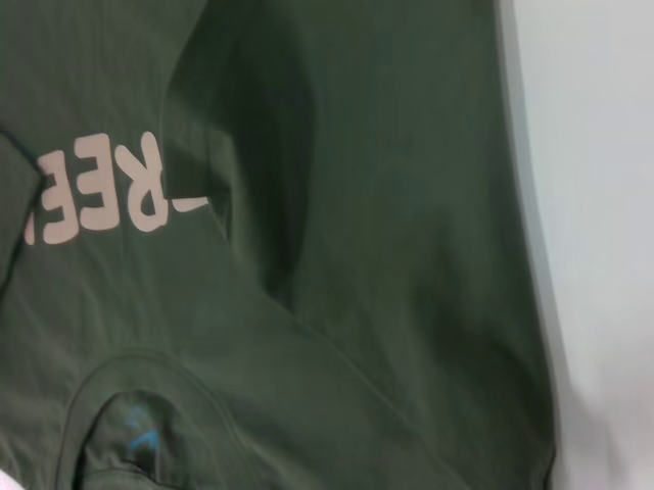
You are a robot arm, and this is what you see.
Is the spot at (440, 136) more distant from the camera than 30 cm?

No

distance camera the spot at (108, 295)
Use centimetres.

Approximately 35.5 cm.

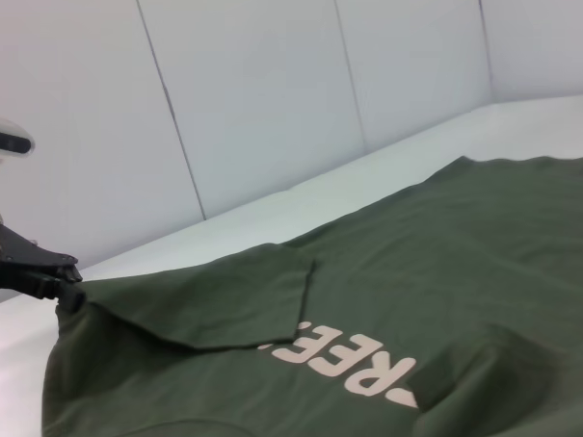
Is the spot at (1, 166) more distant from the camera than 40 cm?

Yes

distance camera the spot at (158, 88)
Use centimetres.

Approximately 97.0 cm.

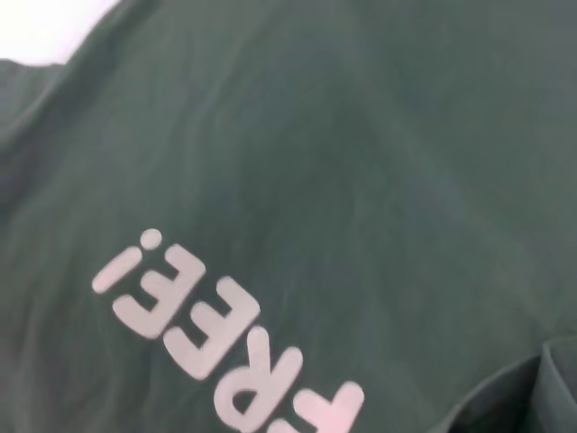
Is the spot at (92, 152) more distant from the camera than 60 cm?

No

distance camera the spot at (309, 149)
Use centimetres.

Approximately 35.4 cm.

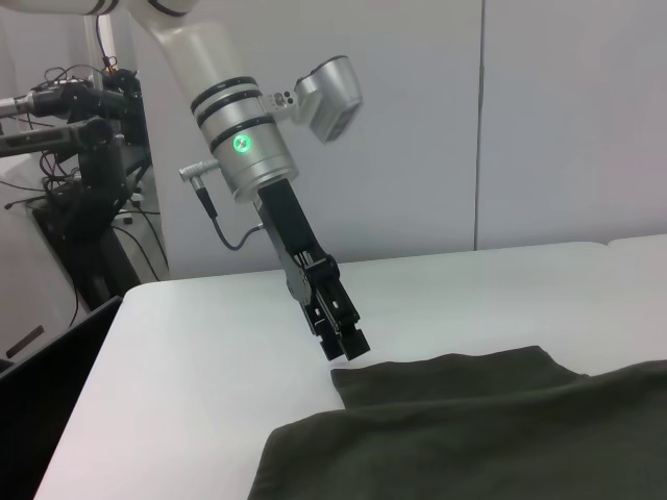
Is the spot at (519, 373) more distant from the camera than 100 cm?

No

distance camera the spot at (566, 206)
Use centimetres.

Approximately 82.9 cm.

